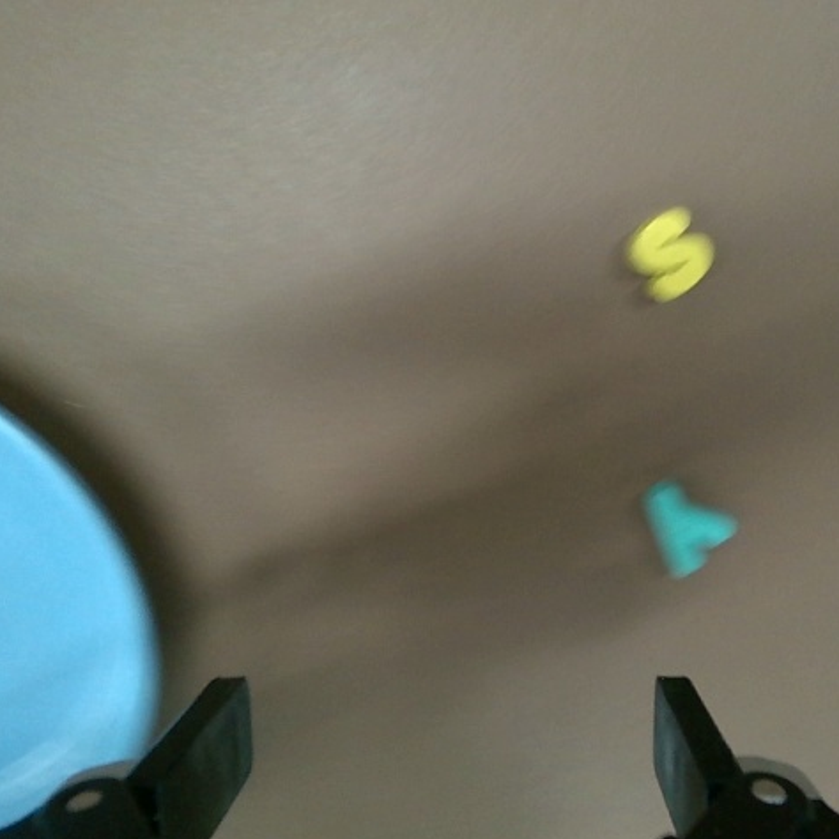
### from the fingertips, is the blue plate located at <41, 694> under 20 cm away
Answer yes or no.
Yes

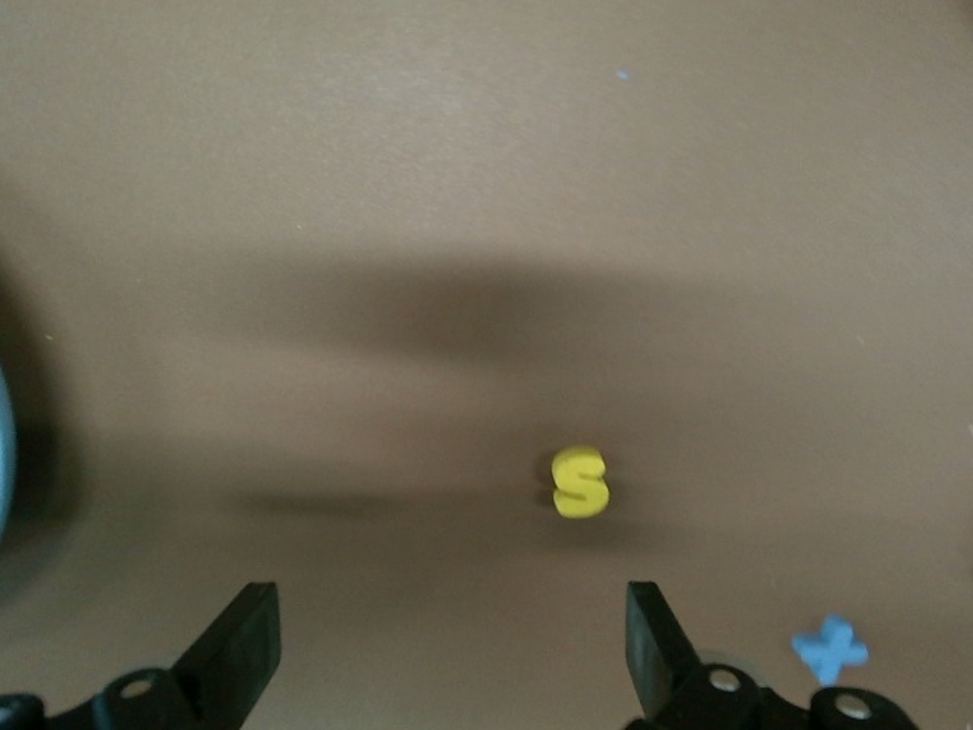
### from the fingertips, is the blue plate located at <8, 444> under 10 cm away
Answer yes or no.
No

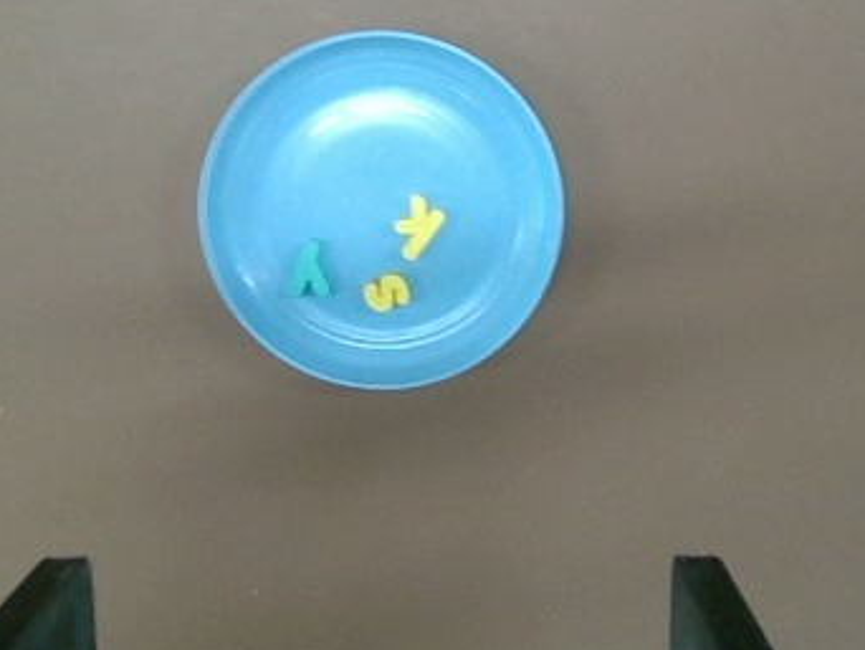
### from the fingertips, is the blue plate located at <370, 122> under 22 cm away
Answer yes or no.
No

